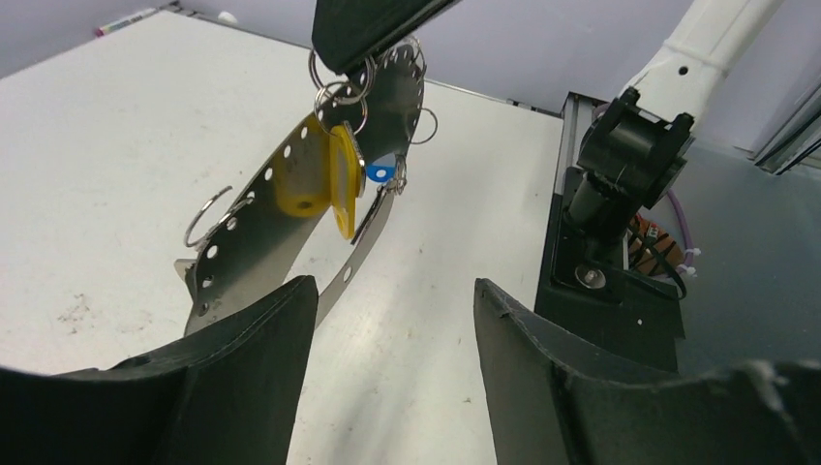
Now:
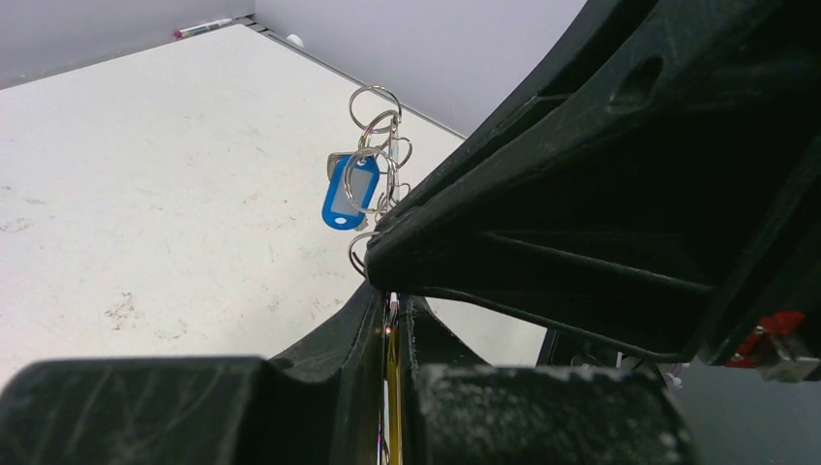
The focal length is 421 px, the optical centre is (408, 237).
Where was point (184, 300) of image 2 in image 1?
[144, 290]
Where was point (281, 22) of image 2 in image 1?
[209, 3]
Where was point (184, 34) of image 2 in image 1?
[105, 31]
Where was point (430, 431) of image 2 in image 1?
on the gripper
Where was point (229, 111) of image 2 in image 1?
[166, 96]
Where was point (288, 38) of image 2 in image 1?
[220, 17]
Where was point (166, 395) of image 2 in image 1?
on the gripper
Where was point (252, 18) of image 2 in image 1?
[177, 5]
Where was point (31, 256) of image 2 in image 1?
out of view
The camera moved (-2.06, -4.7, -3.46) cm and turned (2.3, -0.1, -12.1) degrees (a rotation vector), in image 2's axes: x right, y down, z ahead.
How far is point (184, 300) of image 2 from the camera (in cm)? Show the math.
Match in image 1: (144, 290)
Lens distortion: small
Without the rotation = (144, 290) rotated by (-2.3, 0.1, 12.1) degrees = (137, 250)
Parallax in y = 250 − 300 = -50 px
Pixels from centre = 250 − 237 = 13 px
Depth = (focal length × move down − pixels from centre × move ahead) / parallax = (421 × (-4.7) − 13 × (-3.46)) / (-50) = (-1978.7 − (-44.98)) / (-50) = -1933.72 / (-50) = 38.7 cm
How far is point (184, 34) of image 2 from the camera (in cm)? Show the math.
Match in image 1: (105, 31)
Lens distortion: small
Without the rotation = (105, 31) rotated by (-2.3, 0.1, 12.1) degrees = (160, -5)
Parallax in y = -5 − 34 = -39 px
Pixels from centre = -5 − 237 = -242 px
Depth = (focal length × move down − pixels from centre × move ahead) / parallax = (421 × (-4.7) − (-242) × (-3.46)) / (-39) = (-1978.7 − 837.32) / (-39) = -2816.02 / (-39) = 72.2 cm
